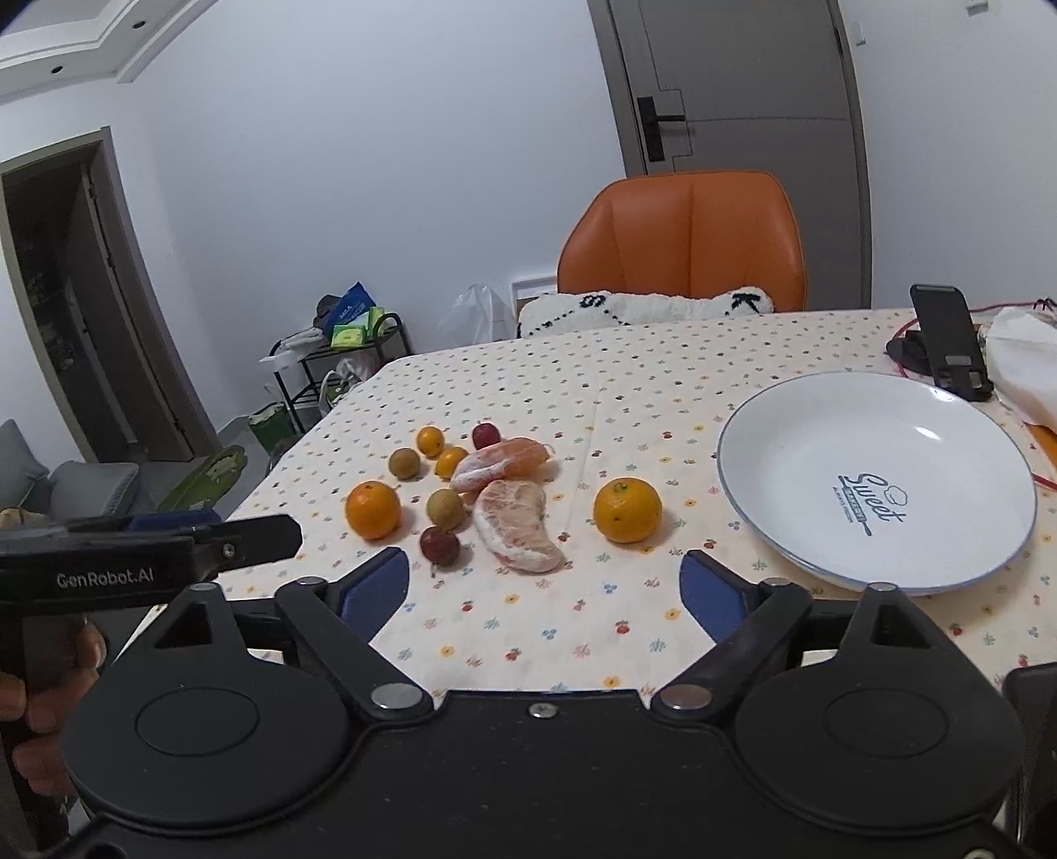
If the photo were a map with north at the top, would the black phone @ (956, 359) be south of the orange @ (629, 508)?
no
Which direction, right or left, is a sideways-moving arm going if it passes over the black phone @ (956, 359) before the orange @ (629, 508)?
left
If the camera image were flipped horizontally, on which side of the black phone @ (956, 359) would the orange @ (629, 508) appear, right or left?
right
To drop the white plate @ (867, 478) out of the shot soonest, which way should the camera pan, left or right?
left
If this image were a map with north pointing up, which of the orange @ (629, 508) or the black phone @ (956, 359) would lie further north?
the black phone
